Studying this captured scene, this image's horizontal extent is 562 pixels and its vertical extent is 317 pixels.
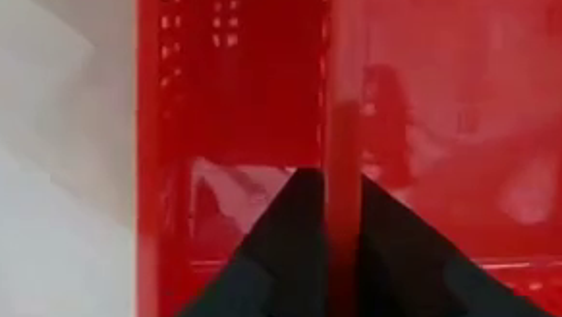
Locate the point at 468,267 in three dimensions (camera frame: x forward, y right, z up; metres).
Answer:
(0.071, 0.020, -0.012)

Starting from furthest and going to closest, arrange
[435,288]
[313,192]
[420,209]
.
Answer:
1. [420,209]
2. [313,192]
3. [435,288]

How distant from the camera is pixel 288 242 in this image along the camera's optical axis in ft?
0.247

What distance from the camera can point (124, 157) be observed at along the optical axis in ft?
0.723

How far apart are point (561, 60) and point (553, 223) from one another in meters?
0.060

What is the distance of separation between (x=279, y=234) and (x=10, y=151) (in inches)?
6.45

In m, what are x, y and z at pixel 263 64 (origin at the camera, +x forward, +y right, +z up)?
(0.197, -0.006, 0.030)

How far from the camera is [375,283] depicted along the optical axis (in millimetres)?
75

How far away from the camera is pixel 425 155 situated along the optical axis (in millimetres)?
216

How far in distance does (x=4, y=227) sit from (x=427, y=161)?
15.2cm

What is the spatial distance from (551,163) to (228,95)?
0.117m

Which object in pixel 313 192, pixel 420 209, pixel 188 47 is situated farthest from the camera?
pixel 420 209

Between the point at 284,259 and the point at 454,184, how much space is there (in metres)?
0.162

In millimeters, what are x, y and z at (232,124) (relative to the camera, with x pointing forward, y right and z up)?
(202, -16, 11)

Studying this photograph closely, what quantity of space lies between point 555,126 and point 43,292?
0.649 ft

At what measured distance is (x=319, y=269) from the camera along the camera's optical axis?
7.0 cm

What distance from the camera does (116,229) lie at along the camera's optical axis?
0.770 ft

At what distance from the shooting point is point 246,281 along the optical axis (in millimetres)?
66

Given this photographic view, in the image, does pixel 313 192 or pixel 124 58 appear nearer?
pixel 313 192

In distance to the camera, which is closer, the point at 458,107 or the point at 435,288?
the point at 435,288

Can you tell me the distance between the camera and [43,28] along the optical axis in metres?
0.192

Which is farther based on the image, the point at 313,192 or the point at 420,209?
the point at 420,209

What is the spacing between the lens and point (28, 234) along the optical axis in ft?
0.755
